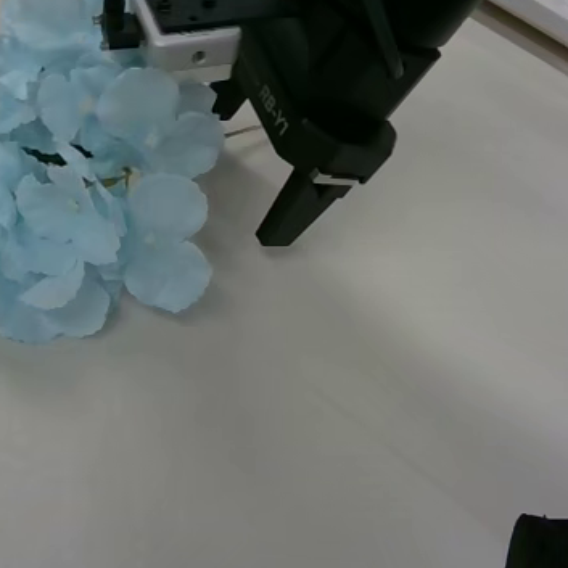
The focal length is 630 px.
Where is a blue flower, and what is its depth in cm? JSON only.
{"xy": [158, 264], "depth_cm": 29.3}
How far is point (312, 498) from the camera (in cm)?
28.7
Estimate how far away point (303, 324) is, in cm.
34.6
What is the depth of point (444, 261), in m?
0.407
